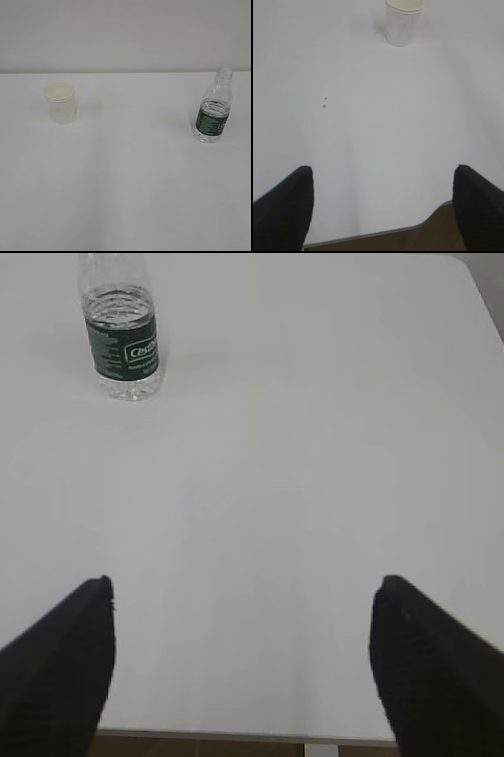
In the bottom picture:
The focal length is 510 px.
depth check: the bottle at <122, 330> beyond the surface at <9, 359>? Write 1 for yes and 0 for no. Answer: 0
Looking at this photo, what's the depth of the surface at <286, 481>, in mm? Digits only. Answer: 433
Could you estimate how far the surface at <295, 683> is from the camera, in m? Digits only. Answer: 0.331
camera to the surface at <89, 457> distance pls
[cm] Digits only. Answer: 43.9
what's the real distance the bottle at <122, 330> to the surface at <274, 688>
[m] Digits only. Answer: 0.300
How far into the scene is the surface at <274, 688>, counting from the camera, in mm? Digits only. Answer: 329
